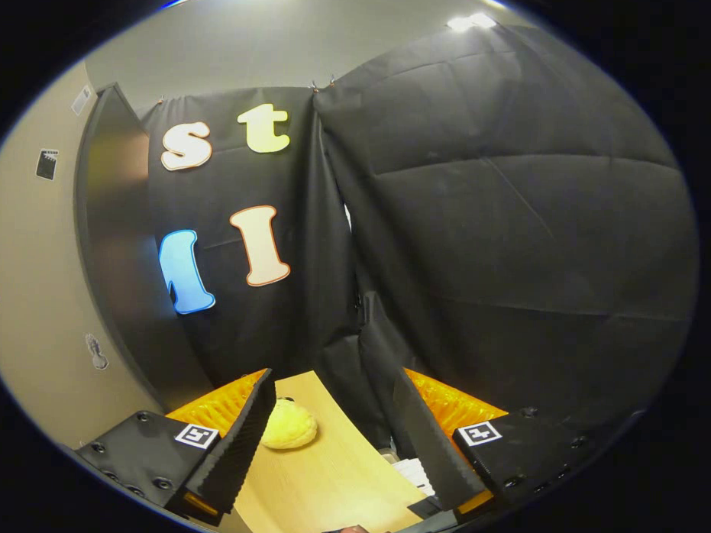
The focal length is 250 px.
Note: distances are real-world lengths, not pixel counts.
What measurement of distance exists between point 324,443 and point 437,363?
41.5cm

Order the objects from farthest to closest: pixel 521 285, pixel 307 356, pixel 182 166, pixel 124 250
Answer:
1. pixel 307 356
2. pixel 182 166
3. pixel 521 285
4. pixel 124 250

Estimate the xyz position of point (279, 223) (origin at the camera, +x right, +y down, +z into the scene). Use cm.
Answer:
(-27.5, -17.9, 84.3)

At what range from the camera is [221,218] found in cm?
72.4

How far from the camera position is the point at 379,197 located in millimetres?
698

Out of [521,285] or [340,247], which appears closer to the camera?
[521,285]

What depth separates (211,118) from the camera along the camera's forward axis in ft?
2.115

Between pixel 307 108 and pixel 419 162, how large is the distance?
66.7 cm

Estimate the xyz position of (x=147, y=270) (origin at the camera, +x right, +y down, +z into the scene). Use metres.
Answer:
(-0.393, 0.007, 0.339)

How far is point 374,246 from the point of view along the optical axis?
2.557 ft

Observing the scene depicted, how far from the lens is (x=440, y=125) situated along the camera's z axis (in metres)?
0.490

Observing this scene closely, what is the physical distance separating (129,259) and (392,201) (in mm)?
637

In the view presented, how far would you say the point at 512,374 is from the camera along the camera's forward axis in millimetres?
452

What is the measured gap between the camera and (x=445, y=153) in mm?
506

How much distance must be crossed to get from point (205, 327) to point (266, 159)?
0.730 metres

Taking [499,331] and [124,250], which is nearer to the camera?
[124,250]

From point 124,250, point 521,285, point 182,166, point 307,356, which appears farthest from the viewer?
point 307,356

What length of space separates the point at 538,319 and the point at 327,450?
60.4 centimetres

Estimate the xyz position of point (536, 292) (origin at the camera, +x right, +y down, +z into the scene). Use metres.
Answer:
(0.384, 0.058, 0.409)

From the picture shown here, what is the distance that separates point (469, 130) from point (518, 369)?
2.105 feet

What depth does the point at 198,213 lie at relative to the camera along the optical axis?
675mm

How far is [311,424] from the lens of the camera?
48.3 cm

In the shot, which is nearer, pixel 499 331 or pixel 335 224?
pixel 499 331
